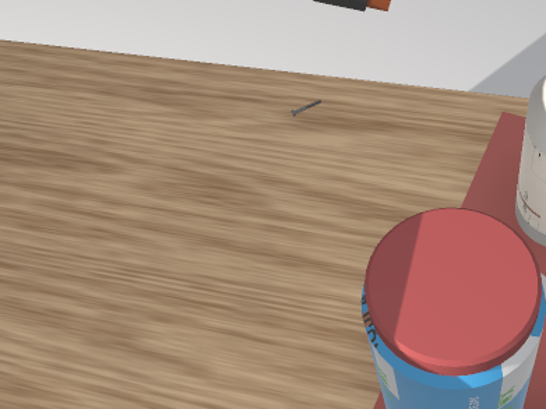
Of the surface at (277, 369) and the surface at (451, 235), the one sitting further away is the surface at (277, 369).
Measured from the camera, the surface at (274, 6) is 193.2 centimetres away.
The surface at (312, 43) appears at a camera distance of 182.8 centimetres.
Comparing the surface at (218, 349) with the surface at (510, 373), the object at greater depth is the surface at (218, 349).
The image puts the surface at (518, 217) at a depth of 47.4 centimetres.
